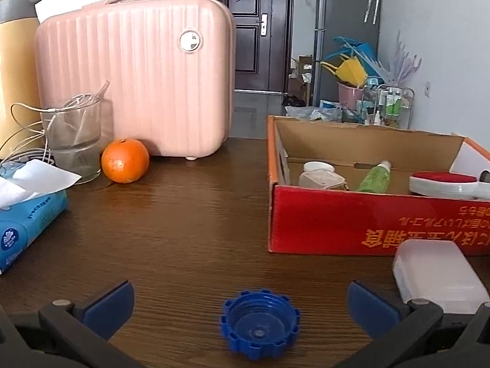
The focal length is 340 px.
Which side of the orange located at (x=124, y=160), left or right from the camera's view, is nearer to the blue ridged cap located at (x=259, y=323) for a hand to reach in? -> right
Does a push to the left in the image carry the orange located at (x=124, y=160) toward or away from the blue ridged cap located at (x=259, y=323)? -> away from
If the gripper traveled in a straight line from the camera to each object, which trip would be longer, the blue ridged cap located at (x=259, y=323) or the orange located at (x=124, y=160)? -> the orange
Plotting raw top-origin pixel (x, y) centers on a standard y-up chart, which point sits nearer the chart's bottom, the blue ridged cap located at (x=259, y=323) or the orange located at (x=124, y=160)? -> the orange
